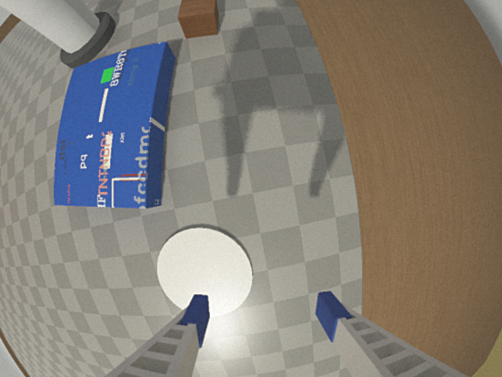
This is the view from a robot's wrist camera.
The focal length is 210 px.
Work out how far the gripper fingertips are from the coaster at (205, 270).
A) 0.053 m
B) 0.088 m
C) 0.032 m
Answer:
B
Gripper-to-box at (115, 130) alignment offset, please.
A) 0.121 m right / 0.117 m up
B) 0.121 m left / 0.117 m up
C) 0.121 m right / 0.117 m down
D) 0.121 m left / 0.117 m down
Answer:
B
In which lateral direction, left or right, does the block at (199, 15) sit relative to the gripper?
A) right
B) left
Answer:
B
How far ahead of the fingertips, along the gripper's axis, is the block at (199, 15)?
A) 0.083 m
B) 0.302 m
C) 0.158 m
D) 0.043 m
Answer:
D
